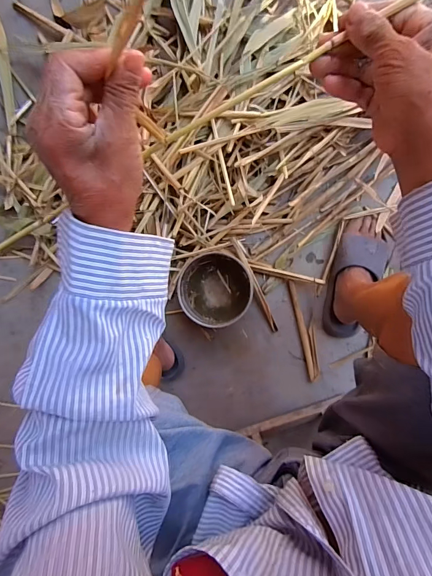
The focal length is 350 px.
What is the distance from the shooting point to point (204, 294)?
805 mm

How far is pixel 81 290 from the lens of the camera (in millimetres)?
270

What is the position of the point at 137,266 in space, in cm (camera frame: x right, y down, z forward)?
(-6.7, -1.9, 29.8)

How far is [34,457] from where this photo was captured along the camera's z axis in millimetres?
274

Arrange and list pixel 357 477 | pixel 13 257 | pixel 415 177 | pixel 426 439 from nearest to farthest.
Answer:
1. pixel 415 177
2. pixel 357 477
3. pixel 426 439
4. pixel 13 257

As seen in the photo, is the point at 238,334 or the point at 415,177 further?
the point at 238,334

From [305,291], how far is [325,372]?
0.195 m

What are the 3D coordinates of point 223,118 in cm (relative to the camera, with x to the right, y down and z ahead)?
(1.5, -34.8, 71.8)

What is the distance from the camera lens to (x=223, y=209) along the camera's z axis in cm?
76.8

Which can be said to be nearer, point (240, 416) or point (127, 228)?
point (127, 228)

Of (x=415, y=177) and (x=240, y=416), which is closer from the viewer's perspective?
(x=415, y=177)

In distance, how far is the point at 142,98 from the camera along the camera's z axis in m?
0.715

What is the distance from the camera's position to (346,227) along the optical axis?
760 mm

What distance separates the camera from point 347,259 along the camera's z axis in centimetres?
73.8

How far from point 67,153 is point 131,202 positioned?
0.054 metres

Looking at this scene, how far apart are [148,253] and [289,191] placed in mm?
576

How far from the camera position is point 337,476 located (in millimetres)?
316

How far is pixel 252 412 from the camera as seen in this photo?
823mm

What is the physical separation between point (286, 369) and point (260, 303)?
0.549 ft

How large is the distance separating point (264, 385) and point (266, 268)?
0.909 feet

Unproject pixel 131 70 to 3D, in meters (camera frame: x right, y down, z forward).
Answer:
(-0.057, -0.146, 0.234)

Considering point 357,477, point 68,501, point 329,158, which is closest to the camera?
point 68,501

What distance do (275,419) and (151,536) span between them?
0.508m
